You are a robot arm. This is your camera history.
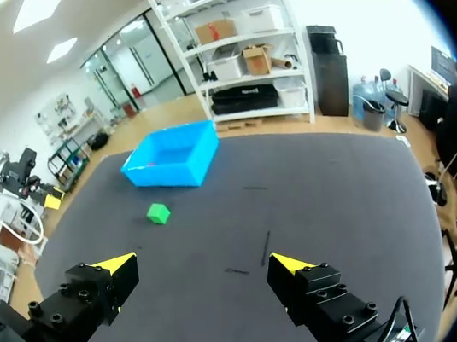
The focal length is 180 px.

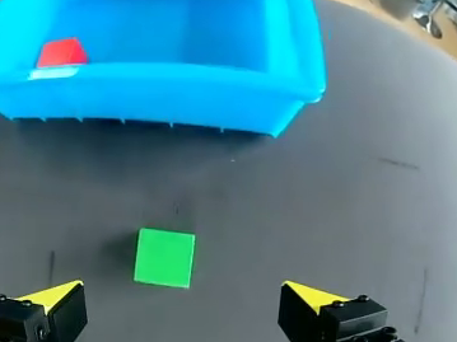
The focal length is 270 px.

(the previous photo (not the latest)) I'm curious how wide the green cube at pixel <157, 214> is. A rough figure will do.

5 centimeters

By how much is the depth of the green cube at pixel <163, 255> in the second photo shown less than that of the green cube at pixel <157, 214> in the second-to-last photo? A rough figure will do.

21 centimeters

